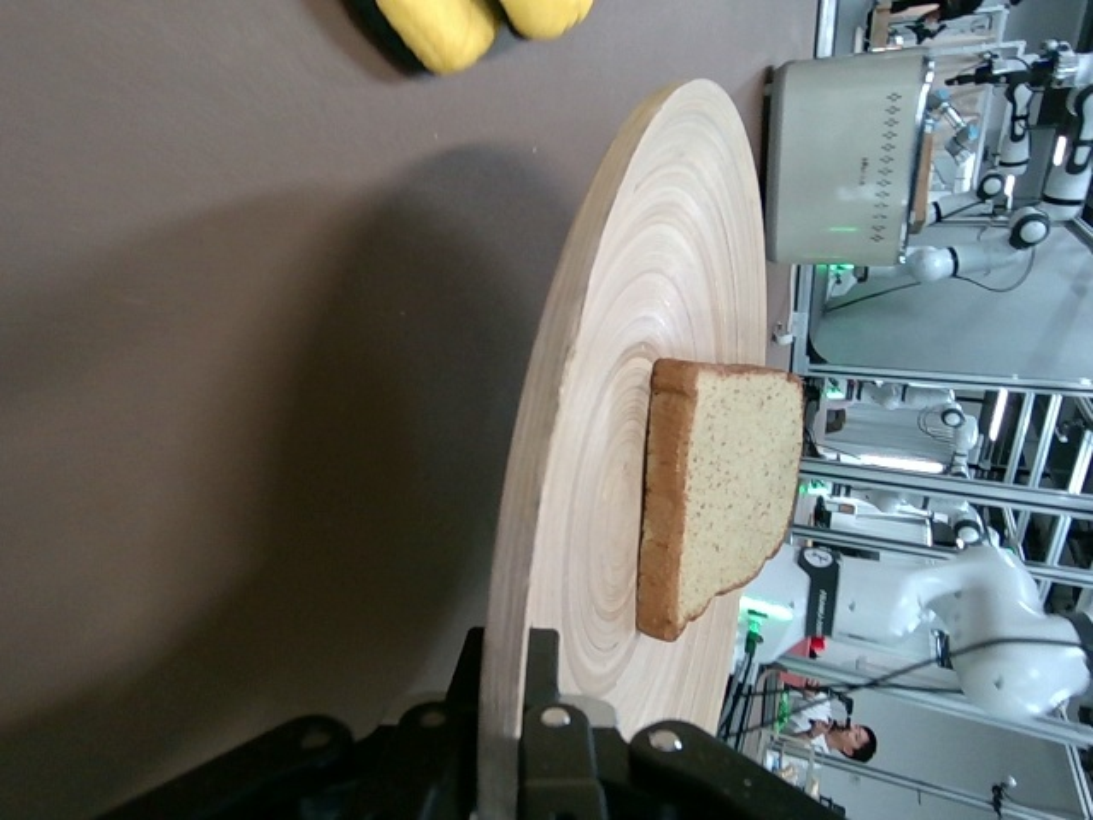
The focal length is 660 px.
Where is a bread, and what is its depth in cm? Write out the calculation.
Pixel: (726, 422)
Edge pixels: (710, 602), (730, 366)
Size in pixels = √((730 − 710)² + (602 − 366)²) = 237 px
Real size ≈ 10.5 cm
Depth = focal length × real size ÷ size in pixels = 660 × 10.5 ÷ 237 = 29.2 cm
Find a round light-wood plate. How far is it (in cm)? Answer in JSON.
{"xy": [661, 269], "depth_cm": 23.7}
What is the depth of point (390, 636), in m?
0.219
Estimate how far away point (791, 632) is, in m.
0.908
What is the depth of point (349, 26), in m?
0.176
